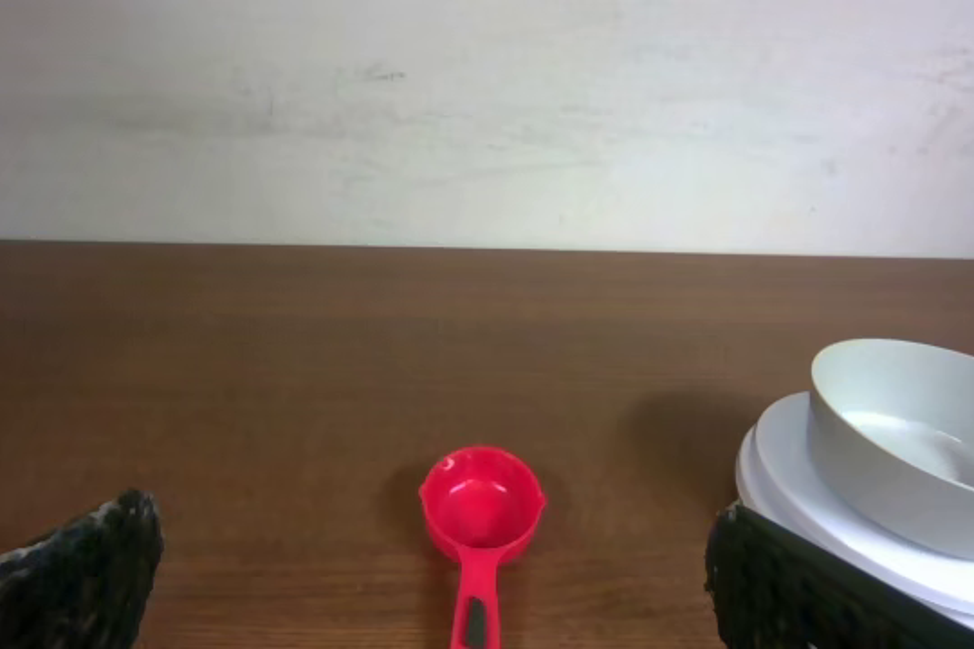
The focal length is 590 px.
how far sideways is the bowl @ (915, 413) from the tool tip
Answer in centimetres. A rough figure will do.

26 centimeters to the right, approximately.

How deep is the bowl relative to the fingertips, in the gripper's pointing direction, in centimetres? A rough figure will do.

The bowl: 19 centimeters.

